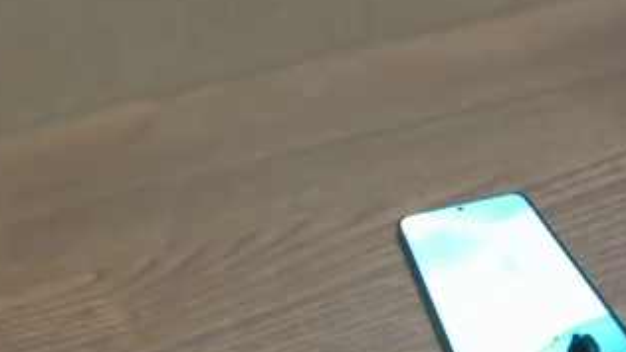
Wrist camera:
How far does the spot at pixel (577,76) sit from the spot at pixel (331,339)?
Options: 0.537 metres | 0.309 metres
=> 0.309 metres
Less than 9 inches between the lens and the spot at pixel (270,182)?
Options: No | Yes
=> No
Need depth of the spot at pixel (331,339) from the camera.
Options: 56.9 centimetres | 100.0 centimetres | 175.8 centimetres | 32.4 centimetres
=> 32.4 centimetres
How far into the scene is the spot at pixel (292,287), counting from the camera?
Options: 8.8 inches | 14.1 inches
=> 14.1 inches
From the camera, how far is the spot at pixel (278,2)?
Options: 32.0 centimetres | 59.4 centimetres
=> 59.4 centimetres
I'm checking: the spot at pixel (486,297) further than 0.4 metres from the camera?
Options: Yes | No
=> No
